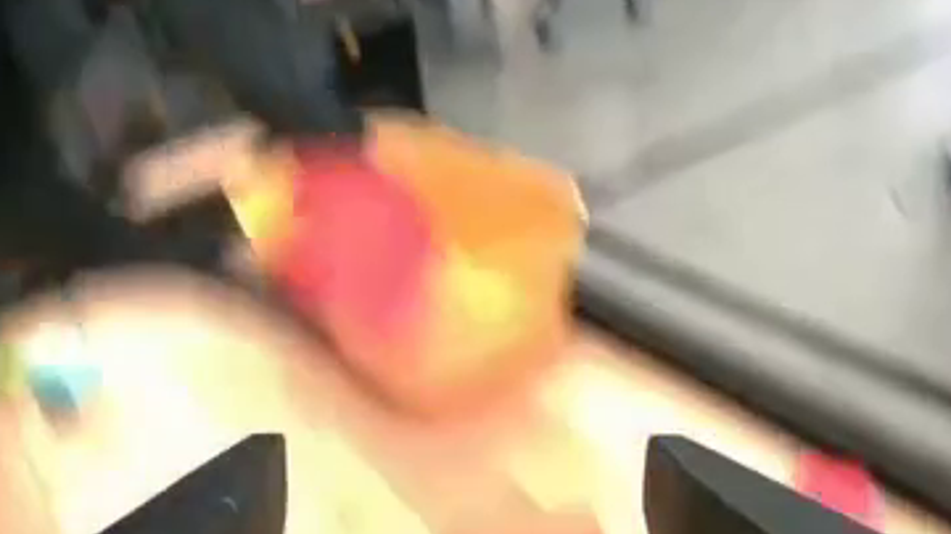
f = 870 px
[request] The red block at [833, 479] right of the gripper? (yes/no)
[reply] Yes
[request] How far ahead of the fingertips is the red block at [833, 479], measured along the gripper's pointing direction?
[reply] 22.0 cm
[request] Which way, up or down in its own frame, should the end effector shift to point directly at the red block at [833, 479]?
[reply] Down
